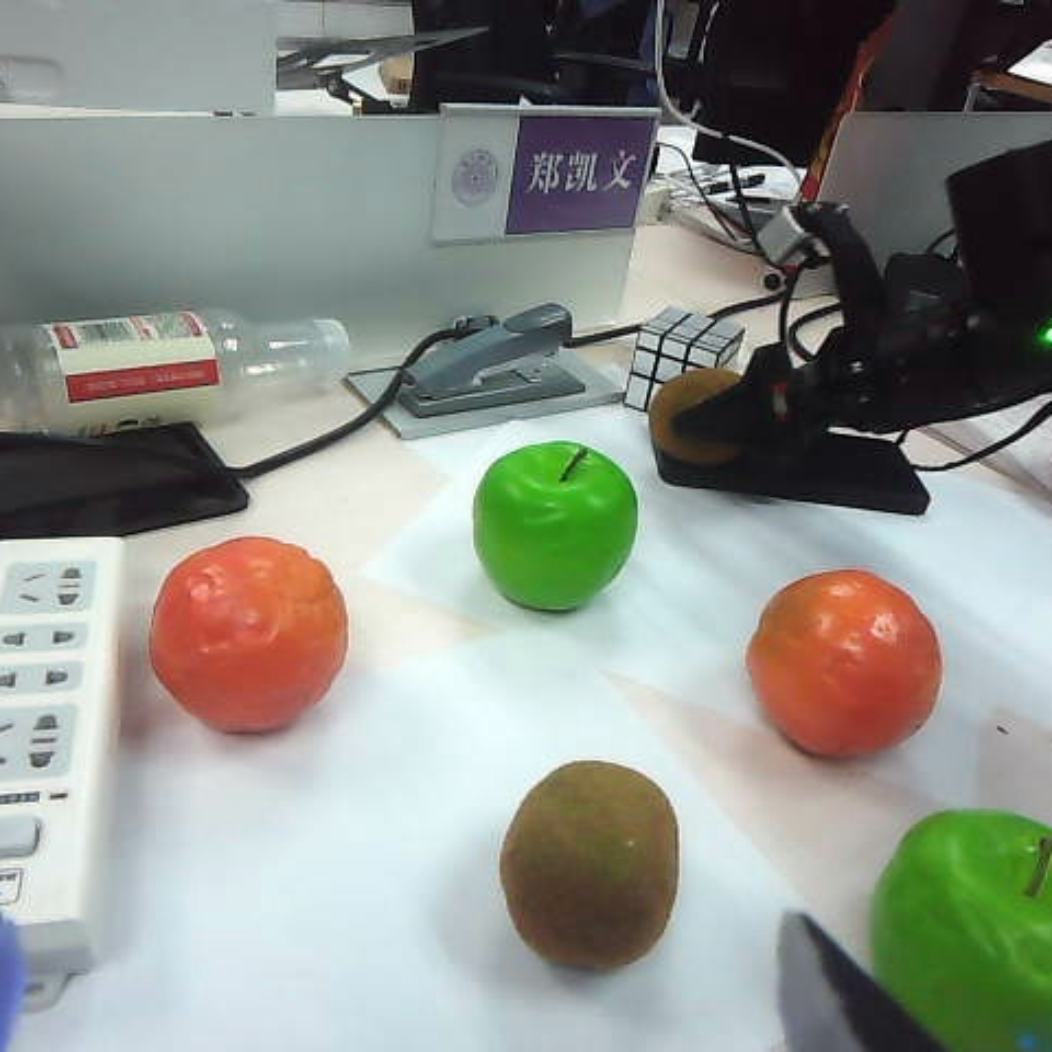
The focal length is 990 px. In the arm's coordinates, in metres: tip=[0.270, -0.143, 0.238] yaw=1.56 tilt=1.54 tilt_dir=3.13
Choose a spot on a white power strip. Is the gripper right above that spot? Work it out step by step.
White power strip: at (12, 816)
Going straight down, the gripper lands: below the picture
Offset right in the picture ≈ -0.133 m
Offset up in the picture ≈ 0.160 m
Picture right, in the arm's axes = (cos(yaw), sin(yaw)) = (cos(1.56), sin(1.56)) = (0.011, 1.000)
Picture up, in the arm's axes = (-sin(yaw), cos(yaw)) = (-1.000, 0.011)
Move = offset right * picture right + offset up * picture up = -0.133 * (0.011, 1.000) + 0.160 * (-1.000, 0.011) = (-0.161, -0.131) m
Target = tip + move = (0.270, -0.143) + (-0.161, -0.131) = (0.109, -0.274) m
Distance to move = sqrt((-0.161)^2 + (-0.131)^2) = 0.208 m
Lined up (within 0.02 m)? 0.208 >= 0.02, so no
